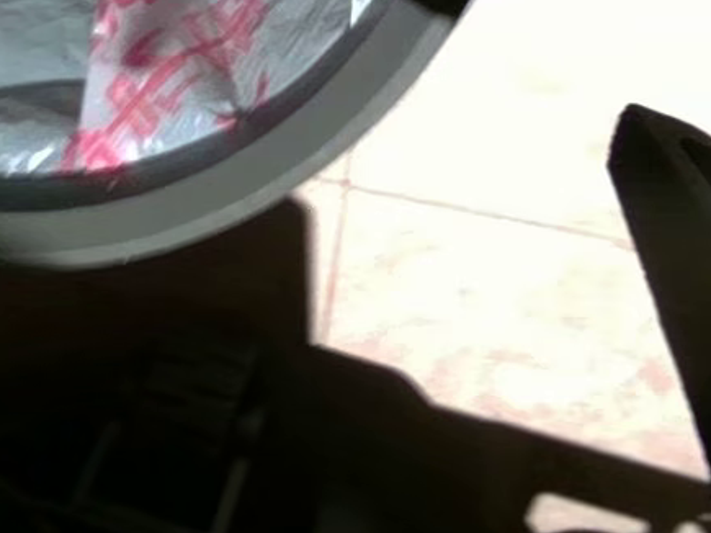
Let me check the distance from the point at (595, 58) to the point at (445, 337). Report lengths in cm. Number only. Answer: 19.0
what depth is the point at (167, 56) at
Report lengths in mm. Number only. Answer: 230
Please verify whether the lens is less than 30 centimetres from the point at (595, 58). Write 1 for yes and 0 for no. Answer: 0
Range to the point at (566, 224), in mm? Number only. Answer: 552
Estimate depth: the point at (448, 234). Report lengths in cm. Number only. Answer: 56.5
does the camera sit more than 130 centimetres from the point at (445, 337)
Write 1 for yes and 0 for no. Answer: 0
